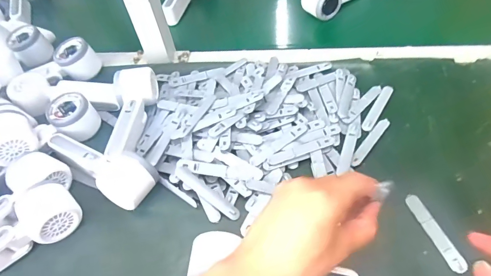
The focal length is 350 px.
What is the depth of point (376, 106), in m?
0.513
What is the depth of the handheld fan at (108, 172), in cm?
45.8
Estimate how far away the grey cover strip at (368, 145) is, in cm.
48.1
